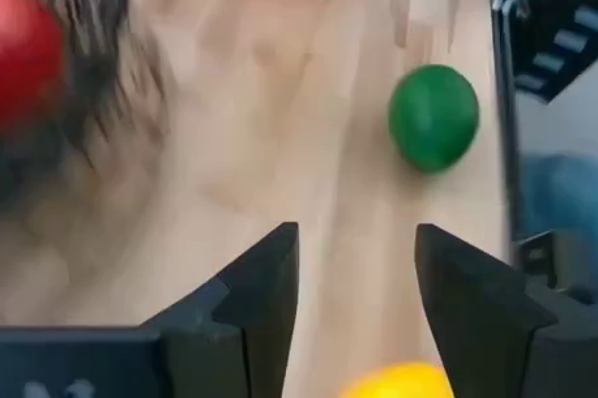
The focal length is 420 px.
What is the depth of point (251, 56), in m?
0.346
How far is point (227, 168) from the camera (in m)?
0.293
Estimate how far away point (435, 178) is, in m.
0.334
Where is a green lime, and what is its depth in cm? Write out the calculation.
Location: (435, 106)
Edges: (434, 65), (434, 171)
Apparent size = 171 - 65 = 106 px
Actual size ≈ 7.9 cm
Distance = focal length × actual size / apparent size = 420 × 7.9 / 106 = 31.3 cm
